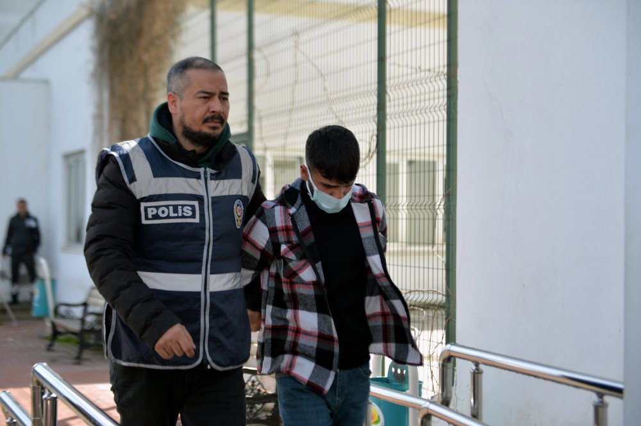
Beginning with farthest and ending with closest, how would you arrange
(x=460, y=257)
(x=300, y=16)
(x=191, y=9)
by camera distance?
1. (x=191, y=9)
2. (x=300, y=16)
3. (x=460, y=257)

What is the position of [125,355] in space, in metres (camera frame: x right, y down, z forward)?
(-0.61, 0.44, 2.43)

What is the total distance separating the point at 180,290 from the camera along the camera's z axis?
2436mm

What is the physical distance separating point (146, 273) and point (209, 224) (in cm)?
25

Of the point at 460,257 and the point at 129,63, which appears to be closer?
the point at 460,257

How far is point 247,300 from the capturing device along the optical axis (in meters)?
2.75

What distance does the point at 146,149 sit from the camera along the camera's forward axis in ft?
8.23

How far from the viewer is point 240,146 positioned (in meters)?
2.83

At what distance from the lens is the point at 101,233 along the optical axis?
2.36 m

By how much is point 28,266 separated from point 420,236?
9.88 m

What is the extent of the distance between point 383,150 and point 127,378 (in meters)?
3.46

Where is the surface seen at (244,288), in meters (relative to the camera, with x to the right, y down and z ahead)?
(-0.26, 0.26, 2.68)

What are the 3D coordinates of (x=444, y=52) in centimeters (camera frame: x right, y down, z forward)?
(81, -105, 510)

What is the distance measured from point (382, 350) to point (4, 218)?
12.6 m

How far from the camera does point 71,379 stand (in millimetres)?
7578

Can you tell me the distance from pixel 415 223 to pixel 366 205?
2.73m

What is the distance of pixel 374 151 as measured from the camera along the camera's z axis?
5.68 metres

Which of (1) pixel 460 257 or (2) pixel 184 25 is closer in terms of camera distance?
(1) pixel 460 257

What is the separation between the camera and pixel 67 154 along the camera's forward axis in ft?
43.4

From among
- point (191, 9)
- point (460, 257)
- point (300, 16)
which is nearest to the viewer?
point (460, 257)

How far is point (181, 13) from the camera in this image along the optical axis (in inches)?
398

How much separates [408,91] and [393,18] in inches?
23.9
